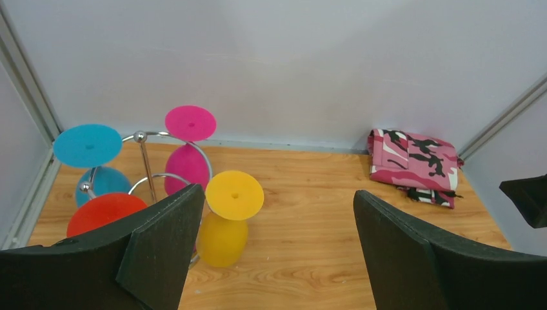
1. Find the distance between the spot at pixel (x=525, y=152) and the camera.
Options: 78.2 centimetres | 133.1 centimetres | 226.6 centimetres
78.2 centimetres
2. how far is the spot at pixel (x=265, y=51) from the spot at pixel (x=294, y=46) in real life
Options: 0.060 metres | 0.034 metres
0.060 metres
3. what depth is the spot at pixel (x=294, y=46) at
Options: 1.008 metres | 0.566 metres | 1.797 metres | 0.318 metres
0.566 metres
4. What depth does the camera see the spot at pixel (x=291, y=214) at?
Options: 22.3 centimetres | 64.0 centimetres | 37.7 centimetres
64.0 centimetres
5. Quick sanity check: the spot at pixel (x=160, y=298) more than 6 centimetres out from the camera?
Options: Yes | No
Yes
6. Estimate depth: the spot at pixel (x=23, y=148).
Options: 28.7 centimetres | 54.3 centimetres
54.3 centimetres
